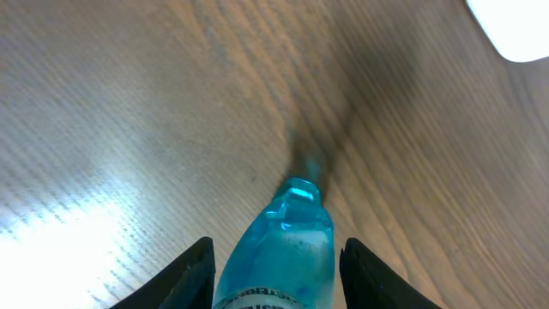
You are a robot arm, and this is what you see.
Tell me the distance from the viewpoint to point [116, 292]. 20.1 cm
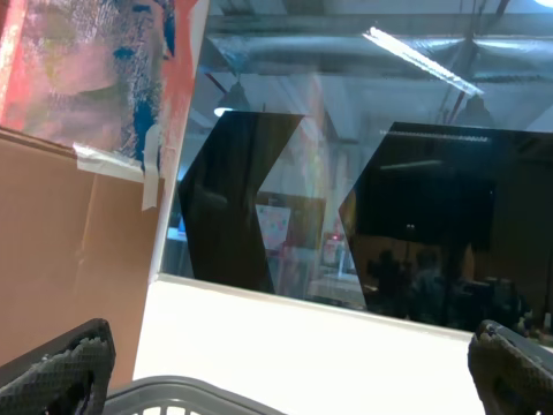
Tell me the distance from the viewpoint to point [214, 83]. 93.0 cm
